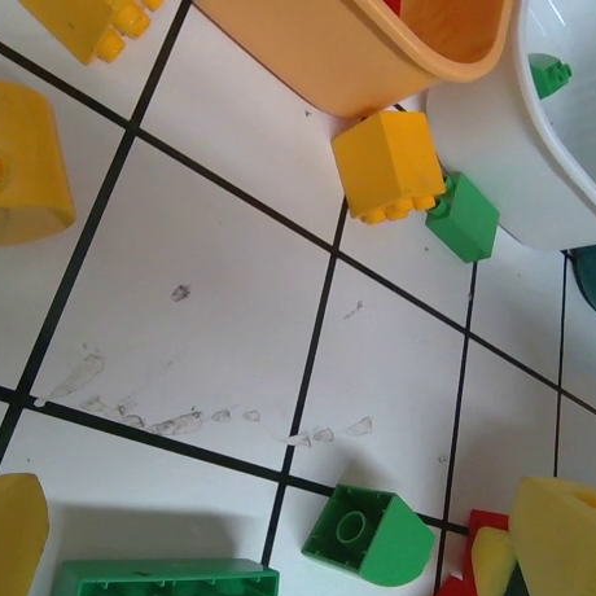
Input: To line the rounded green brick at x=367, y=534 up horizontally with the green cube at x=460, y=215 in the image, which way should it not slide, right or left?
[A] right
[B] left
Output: [B] left
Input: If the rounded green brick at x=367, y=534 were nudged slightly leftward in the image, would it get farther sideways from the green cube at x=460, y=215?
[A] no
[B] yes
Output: [B] yes
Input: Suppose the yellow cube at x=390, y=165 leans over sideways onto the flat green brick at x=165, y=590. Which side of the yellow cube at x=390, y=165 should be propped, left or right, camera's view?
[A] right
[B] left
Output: [B] left
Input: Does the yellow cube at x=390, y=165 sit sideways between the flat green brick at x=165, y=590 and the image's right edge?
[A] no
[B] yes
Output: [B] yes
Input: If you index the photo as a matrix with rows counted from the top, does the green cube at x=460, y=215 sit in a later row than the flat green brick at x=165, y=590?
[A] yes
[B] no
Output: [B] no
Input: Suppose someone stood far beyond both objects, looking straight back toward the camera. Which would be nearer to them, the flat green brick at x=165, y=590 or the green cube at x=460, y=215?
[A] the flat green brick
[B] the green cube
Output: [B] the green cube
